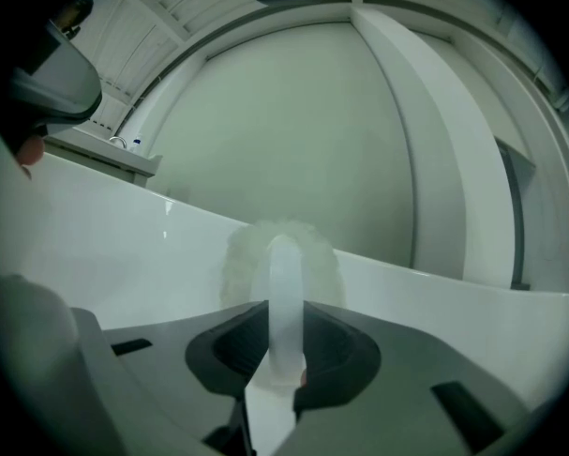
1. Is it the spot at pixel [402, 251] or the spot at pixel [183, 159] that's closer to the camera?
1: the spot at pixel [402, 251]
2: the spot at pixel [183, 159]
1
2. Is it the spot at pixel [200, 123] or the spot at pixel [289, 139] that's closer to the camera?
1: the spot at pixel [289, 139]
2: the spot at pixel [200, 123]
1
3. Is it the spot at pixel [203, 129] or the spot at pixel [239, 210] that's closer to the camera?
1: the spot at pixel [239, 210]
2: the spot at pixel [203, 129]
1
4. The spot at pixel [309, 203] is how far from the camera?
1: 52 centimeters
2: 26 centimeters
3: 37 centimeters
3
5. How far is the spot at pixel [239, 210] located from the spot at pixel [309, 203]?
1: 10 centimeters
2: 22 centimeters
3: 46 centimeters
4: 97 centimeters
2
